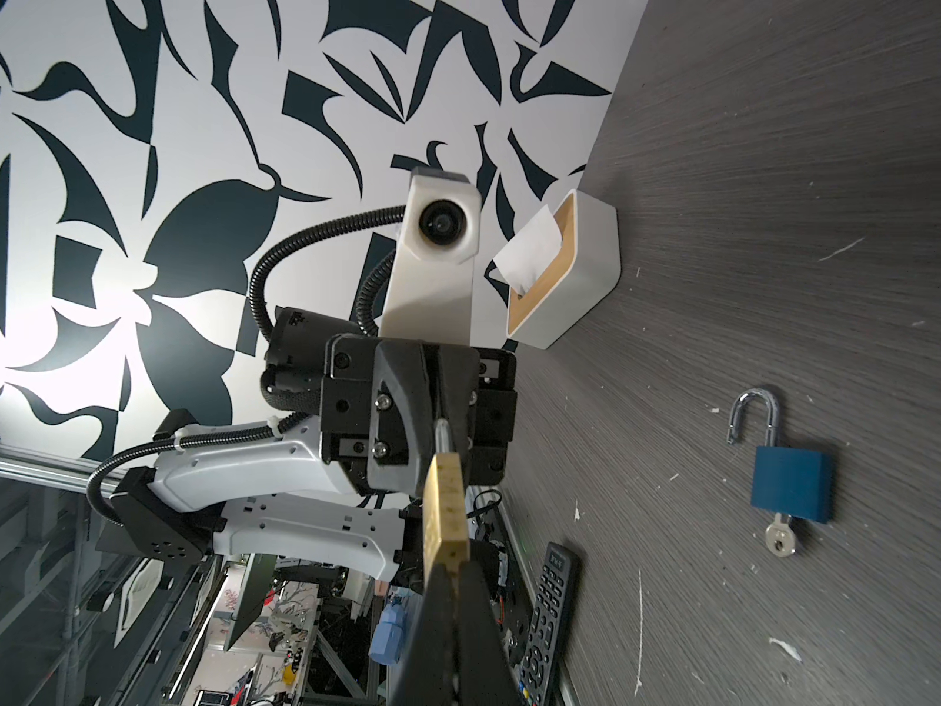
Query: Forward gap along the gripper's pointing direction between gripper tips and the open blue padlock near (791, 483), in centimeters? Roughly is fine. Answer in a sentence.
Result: The axial distance from the jaws to the open blue padlock near (791, 483) is 10 centimetres.
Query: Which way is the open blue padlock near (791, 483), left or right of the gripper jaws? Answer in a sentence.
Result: For alignment with the open blue padlock near (791, 483), the direction of travel is right.
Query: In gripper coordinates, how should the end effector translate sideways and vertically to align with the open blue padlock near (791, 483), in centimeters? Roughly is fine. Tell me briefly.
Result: Go 19 centimetres right and 7 centimetres down.
